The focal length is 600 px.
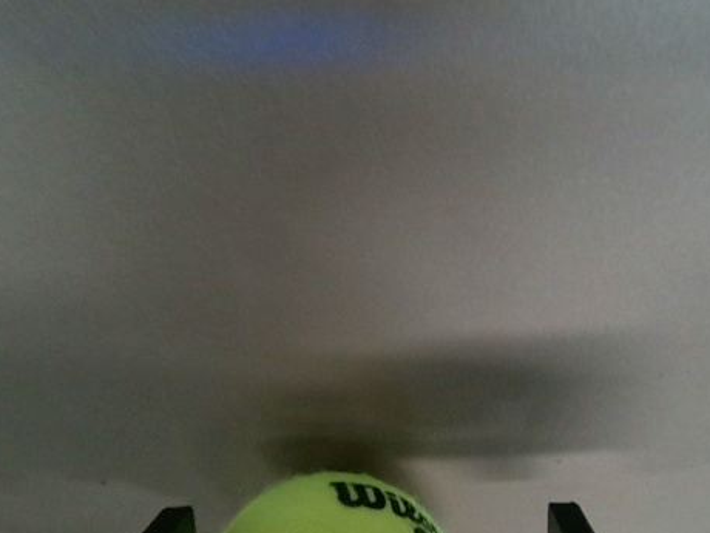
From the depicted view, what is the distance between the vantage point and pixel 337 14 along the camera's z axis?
109 millimetres

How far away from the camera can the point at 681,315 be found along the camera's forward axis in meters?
0.138

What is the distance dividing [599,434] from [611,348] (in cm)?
3.0

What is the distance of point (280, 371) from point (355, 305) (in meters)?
0.027

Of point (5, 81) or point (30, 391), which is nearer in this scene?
point (5, 81)

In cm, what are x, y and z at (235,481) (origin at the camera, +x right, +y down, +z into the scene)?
(-3.3, 6.0, 16.7)

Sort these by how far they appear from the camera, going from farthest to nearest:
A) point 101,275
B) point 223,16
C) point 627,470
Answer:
point 627,470 → point 101,275 → point 223,16

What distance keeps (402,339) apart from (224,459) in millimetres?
62

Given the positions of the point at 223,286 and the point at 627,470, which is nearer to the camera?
the point at 223,286

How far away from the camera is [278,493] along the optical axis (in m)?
0.138

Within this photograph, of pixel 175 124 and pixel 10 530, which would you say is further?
pixel 10 530

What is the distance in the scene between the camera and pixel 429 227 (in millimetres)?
128

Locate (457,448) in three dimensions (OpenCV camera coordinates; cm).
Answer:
(2.8, 5.0, 16.0)

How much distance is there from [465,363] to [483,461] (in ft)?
0.117

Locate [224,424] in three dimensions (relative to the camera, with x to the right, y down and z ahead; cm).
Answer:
(-3.4, 4.1, 15.6)

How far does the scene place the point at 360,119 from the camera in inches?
4.64

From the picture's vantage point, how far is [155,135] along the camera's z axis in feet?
0.396

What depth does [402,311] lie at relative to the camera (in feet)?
0.455

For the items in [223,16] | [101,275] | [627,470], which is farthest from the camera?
[627,470]

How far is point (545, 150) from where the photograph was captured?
120 millimetres

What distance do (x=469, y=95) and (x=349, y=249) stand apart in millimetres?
41

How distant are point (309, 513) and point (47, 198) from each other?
8.6 cm

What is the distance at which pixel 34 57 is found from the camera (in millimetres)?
115
